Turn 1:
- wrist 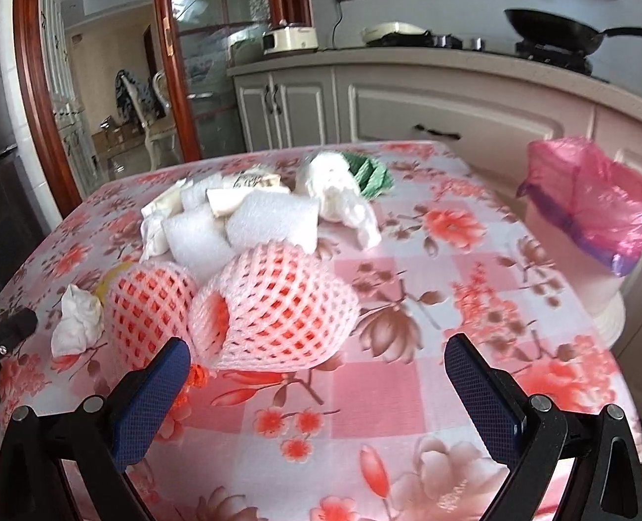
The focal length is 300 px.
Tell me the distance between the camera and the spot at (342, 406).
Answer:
176 mm
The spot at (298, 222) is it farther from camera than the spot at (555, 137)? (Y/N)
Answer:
N
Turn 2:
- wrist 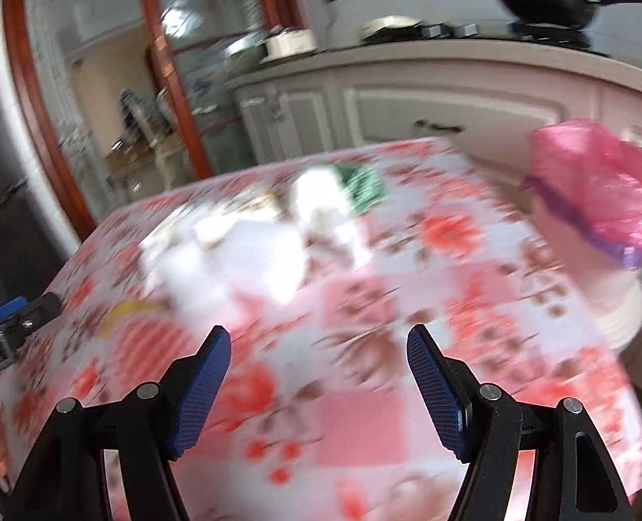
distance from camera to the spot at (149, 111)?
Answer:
2269 mm
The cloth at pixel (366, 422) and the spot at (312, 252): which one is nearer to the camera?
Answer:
The cloth at pixel (366, 422)
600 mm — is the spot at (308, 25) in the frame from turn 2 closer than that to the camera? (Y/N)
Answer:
N
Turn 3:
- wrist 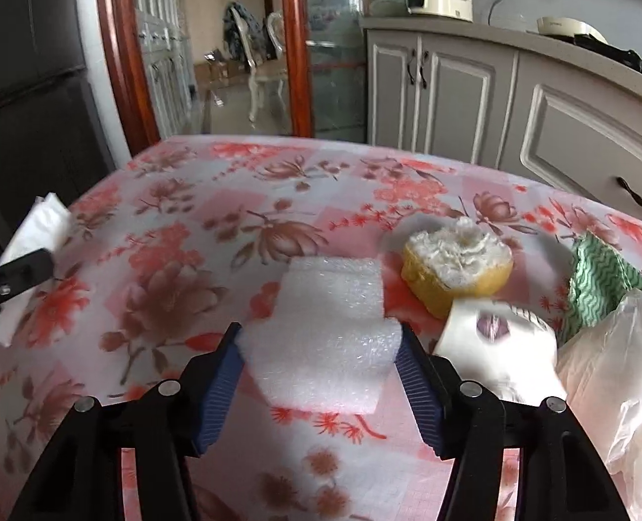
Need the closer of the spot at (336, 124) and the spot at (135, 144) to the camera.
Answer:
The spot at (135, 144)
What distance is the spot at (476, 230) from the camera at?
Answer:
179 mm
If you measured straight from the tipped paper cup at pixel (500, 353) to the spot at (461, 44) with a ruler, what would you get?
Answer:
838 mm
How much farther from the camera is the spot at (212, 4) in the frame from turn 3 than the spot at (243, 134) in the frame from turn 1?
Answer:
1890 mm
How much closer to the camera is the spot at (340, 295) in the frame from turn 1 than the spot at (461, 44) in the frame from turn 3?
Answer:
405 mm
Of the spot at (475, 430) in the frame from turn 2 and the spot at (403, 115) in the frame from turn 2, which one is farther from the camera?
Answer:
The spot at (403, 115) in the frame from turn 2
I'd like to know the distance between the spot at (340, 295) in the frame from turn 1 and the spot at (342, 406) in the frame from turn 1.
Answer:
71 mm
